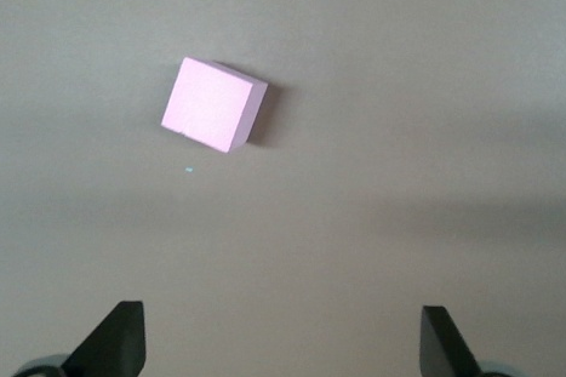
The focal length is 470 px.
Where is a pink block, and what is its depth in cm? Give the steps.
Pixel: (212, 106)
Opposite edges: (198, 142), (227, 68)
Span in pixels = √((227 − 198)² + (142 − 68)²) = 79 px
Physical span ≈ 6.4 cm
Depth = focal length × physical span ÷ span in pixels = 470 × 6.4 ÷ 79 = 38.1 cm
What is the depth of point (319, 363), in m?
0.465
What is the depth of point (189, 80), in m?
0.376
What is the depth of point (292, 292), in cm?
45.8
